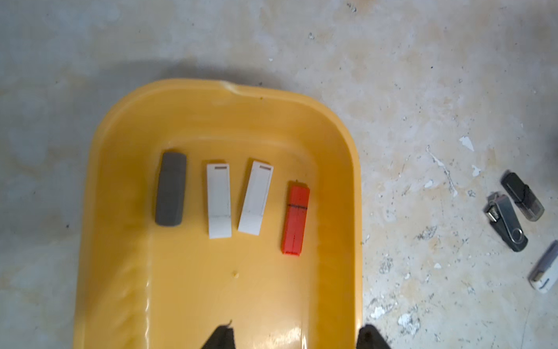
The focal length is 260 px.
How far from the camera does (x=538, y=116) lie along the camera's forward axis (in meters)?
0.28

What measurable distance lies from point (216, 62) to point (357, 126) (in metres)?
0.14

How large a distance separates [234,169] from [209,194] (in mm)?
28

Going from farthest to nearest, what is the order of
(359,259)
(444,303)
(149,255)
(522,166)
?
(522,166), (444,303), (149,255), (359,259)

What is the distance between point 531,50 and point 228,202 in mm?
377

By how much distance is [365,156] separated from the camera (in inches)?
9.74

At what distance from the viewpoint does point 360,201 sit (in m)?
0.17

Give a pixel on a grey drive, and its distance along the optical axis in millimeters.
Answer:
(171,189), 214 millimeters

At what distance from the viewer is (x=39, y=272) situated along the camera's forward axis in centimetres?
20.5

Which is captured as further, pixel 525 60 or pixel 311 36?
pixel 525 60

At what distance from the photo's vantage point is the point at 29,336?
199 millimetres

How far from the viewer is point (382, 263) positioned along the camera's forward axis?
0.24 m

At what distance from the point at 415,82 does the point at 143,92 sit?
0.805 feet

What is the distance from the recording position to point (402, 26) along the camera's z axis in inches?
10.68

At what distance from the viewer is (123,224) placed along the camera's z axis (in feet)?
0.63

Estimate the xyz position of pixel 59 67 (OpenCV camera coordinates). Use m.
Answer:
(-0.170, -0.078, 0.226)

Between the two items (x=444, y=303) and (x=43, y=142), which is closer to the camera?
(x=43, y=142)

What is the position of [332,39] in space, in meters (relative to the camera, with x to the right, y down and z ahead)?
(0.053, -0.122, 0.259)

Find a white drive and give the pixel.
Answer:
(219, 200)
